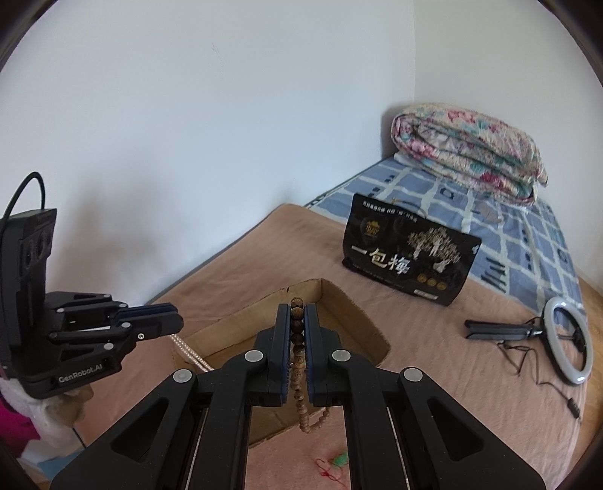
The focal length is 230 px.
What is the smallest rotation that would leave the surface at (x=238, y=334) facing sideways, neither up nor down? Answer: 13 degrees
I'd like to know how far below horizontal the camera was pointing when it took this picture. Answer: 39 degrees
